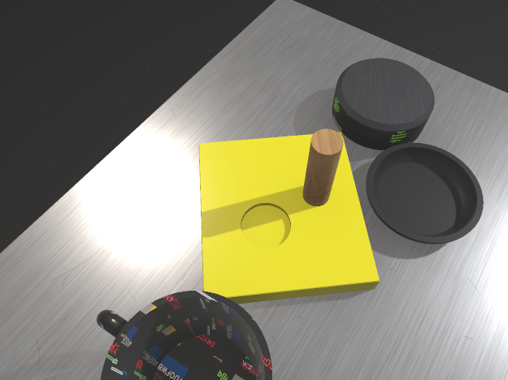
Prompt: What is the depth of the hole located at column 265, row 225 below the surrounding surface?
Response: around 0.4 centimeters

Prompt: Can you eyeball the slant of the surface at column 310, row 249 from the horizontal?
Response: around 0°

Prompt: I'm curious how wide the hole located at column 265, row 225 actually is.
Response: around 3.7 centimeters

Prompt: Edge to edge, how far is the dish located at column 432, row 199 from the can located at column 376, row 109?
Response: around 0.3 centimeters

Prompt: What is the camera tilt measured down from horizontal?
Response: around 60°

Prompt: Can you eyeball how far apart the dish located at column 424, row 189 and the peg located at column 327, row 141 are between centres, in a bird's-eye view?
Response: around 8.6 centimeters

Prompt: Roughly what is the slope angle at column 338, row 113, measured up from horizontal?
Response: around 90°

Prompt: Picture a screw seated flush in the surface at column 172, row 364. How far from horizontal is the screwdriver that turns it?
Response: around 90°

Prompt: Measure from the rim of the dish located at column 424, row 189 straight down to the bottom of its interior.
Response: around 1.2 centimeters

